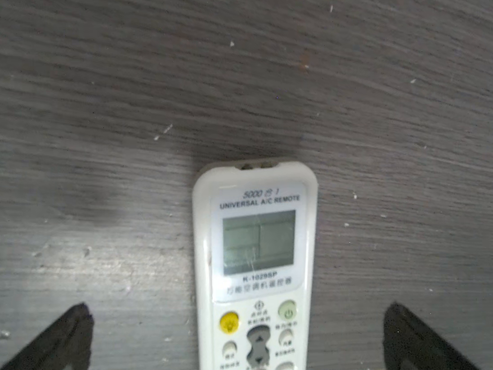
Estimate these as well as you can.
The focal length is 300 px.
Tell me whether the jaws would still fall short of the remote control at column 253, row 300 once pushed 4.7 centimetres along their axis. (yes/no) no
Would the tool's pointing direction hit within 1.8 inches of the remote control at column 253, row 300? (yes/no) yes
